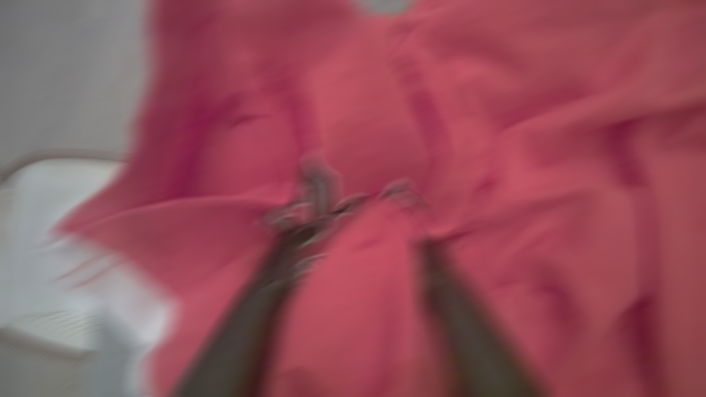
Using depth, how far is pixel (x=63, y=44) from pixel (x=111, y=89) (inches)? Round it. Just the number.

6

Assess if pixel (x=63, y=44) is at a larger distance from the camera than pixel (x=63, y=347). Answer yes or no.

Yes.

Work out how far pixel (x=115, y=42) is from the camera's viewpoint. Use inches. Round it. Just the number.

20

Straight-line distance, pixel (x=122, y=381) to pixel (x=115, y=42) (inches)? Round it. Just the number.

27

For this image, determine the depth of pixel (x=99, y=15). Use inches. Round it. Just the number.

21

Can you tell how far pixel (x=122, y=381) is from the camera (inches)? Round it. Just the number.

4

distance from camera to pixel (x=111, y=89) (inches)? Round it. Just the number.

20

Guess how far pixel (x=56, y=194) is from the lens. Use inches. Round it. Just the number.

14

